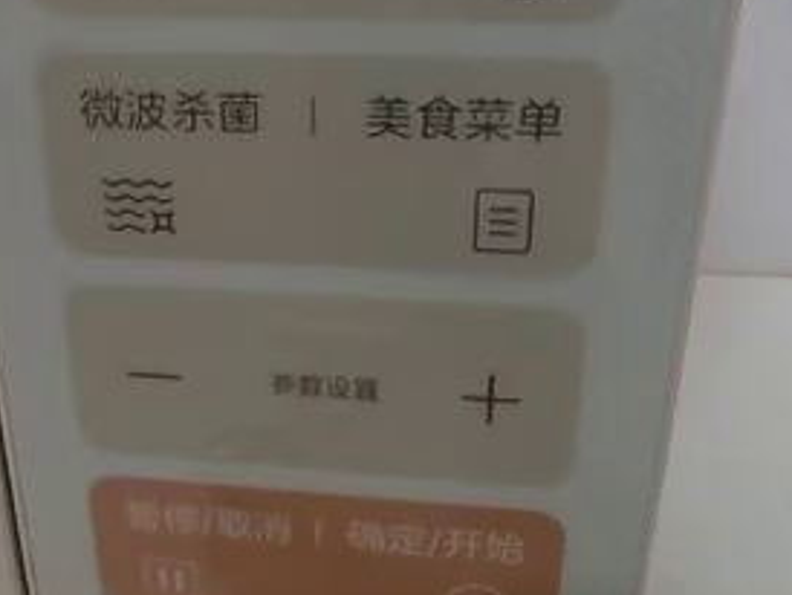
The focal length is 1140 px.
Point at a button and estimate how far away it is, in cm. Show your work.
Pixel: (414, 391)
Opposite edges: (72, 374), (580, 400)
Apparent size = √((580 − 72)² + (400 − 374)²) = 509 px
Physical size ≈ 5.8 cm
Distance = focal length × physical size / apparent size = 1140 × 5.8 / 509 = 13.0 cm
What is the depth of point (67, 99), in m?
0.119
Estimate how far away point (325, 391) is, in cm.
13.0
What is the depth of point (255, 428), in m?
0.135
